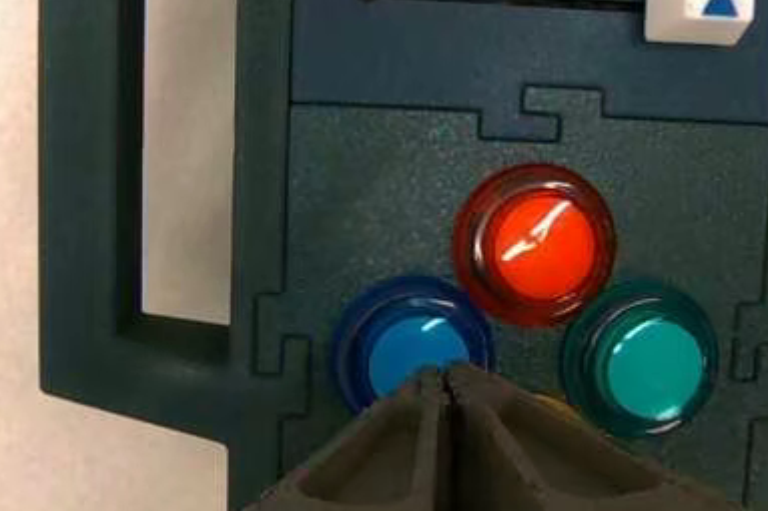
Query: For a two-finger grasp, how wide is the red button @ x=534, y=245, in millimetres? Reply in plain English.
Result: The true width of the red button @ x=534, y=245 is 33 millimetres.
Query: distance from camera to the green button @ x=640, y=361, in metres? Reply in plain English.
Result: The green button @ x=640, y=361 sits 0.170 metres from the camera.
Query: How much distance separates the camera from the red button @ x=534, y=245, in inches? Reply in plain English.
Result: In camera coordinates, the red button @ x=534, y=245 has a depth of 6.5 inches.
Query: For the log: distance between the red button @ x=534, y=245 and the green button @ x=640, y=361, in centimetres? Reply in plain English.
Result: The red button @ x=534, y=245 and the green button @ x=640, y=361 sit about 3.2 centimetres from each other.
